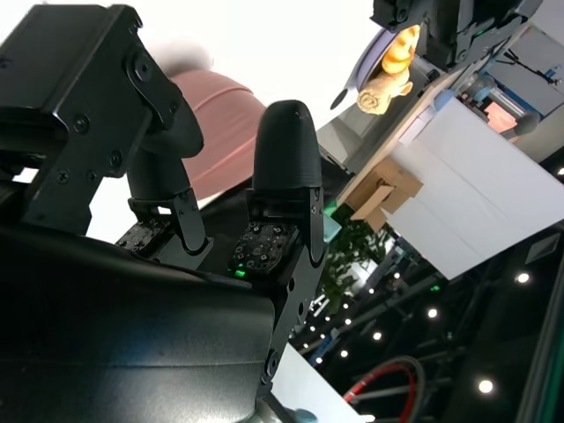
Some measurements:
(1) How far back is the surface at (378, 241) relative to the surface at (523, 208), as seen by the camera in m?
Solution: 2.332 m.
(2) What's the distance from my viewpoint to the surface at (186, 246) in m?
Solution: 0.137 m.
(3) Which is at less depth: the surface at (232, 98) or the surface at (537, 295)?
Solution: The surface at (232, 98).
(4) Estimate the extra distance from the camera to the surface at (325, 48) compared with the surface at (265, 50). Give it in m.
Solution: 0.126 m.
